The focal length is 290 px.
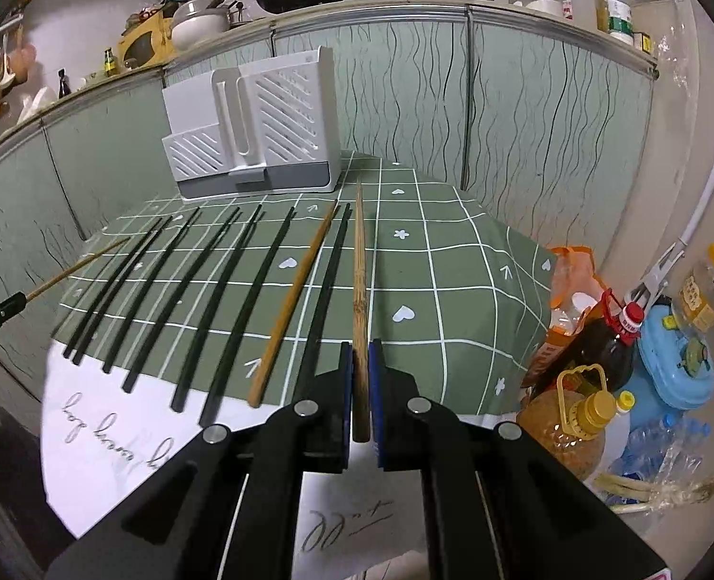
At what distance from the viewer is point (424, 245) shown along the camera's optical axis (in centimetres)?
26.0

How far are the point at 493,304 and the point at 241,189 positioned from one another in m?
0.330

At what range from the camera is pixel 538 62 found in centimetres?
34.8

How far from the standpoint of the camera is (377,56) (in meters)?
0.468

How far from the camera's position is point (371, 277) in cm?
23.4

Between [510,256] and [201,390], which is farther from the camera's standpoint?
[510,256]

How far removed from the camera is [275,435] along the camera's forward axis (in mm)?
68

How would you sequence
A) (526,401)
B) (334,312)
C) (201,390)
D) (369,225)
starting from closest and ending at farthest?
(201,390) → (334,312) → (369,225) → (526,401)

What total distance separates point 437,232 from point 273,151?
0.214 m

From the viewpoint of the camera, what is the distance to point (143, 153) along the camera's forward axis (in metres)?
0.659

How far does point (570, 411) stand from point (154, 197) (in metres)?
0.725

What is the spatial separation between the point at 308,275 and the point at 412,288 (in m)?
0.084

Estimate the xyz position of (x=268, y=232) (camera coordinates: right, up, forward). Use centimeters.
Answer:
(-9.1, 5.9, 28.8)

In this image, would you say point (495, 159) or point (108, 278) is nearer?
point (108, 278)

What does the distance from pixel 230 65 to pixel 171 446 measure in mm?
832

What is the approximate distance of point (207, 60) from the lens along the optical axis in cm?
54.3

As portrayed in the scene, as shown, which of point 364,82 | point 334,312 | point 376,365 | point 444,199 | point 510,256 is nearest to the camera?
point 376,365

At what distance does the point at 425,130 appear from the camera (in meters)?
0.555

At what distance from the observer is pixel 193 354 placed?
185mm

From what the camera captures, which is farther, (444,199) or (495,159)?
(495,159)

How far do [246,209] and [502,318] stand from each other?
30.4cm

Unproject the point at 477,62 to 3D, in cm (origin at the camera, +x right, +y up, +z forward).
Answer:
(23.4, 43.8, 40.1)

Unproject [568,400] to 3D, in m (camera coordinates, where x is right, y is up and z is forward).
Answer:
(0.279, -0.148, 0.292)
